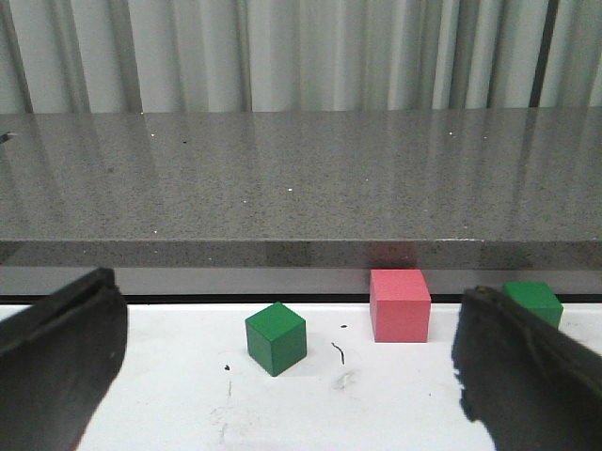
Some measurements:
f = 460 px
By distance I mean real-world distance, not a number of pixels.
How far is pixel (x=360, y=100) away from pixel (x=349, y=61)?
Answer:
around 106 mm
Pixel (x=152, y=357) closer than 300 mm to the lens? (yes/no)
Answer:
no
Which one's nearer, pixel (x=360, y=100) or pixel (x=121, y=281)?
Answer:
pixel (x=121, y=281)
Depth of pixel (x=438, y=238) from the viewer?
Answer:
around 556 mm
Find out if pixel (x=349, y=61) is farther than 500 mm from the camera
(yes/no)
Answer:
yes
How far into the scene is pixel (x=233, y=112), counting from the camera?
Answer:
around 1154 mm
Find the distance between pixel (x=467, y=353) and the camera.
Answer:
around 94 mm
